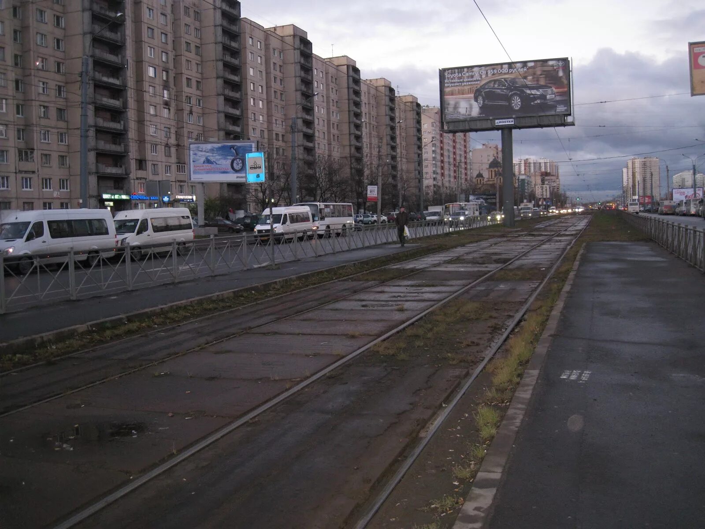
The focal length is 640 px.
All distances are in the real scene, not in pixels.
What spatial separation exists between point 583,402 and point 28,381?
636 cm

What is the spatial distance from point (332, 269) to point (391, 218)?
55.7 m

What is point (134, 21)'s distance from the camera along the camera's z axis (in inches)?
2576

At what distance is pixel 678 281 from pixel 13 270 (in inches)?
561

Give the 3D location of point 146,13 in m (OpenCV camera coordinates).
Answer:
(-21.16, -25.82, 65.69)

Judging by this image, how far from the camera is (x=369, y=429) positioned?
5.61 metres

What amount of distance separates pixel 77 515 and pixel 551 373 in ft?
16.1

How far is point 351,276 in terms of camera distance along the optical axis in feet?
63.5

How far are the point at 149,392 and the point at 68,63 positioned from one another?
6026cm

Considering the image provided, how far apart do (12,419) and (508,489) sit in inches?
187

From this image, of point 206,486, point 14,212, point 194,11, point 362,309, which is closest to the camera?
point 206,486

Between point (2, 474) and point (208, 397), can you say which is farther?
point (208, 397)

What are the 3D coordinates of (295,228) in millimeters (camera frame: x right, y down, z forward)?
(-3307, -2107, 37062)

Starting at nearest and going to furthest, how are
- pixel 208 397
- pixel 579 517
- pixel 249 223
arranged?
pixel 579 517 → pixel 208 397 → pixel 249 223

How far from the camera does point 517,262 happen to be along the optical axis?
22.5 m

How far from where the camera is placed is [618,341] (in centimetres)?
859

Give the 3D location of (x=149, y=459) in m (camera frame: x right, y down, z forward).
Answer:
(-1.58, 1.52, 4.99)

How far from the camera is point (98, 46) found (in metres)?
58.9

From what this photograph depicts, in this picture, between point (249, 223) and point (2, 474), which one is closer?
point (2, 474)

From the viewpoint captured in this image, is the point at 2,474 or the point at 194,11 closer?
the point at 2,474

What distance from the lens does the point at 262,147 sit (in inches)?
2908

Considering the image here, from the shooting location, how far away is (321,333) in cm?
1027

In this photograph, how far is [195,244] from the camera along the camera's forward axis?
17.8 meters
